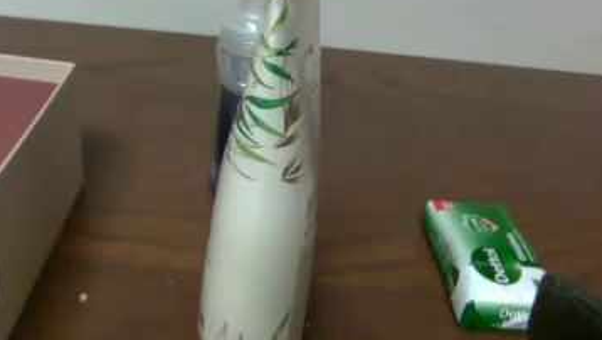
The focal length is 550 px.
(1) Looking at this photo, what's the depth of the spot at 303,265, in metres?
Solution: 0.230 m
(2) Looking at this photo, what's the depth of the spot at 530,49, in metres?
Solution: 0.638 m
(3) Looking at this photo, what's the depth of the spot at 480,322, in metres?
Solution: 0.319 m
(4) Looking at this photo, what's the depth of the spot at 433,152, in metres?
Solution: 0.475 m
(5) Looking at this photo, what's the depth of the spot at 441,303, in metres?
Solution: 0.340 m
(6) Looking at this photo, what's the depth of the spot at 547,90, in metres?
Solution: 0.615 m
